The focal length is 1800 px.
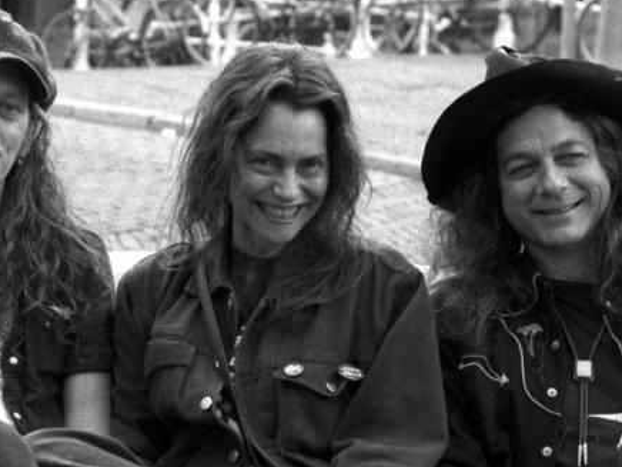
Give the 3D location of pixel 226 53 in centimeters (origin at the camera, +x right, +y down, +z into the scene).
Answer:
(-81, -171, 1726)

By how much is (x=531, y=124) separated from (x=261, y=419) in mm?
763

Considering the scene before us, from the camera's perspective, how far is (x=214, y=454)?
3.36 metres

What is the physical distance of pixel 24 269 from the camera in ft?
11.8

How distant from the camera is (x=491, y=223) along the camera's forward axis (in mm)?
3602

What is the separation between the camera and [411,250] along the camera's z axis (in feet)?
28.4

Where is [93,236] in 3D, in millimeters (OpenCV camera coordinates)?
(-452, 6, 3757)

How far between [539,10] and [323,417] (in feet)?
47.6

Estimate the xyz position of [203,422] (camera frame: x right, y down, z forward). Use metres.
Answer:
(-0.20, 0.35, 3.35)

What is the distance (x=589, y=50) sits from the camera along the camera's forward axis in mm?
16789

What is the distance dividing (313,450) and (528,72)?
82 centimetres

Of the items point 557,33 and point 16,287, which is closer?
point 16,287

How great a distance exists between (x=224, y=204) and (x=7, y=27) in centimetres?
56

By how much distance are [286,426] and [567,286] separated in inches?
24.5

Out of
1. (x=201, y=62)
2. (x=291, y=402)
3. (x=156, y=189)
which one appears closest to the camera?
(x=291, y=402)

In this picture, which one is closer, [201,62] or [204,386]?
[204,386]

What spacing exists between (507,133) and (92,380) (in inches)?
37.1

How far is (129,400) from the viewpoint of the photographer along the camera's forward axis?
11.5ft

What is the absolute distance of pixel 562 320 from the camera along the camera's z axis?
3460mm

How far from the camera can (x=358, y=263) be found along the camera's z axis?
348 cm

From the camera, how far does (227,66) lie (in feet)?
11.5

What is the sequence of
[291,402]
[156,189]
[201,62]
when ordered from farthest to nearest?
[201,62], [156,189], [291,402]

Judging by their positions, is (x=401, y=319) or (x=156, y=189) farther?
(x=156, y=189)
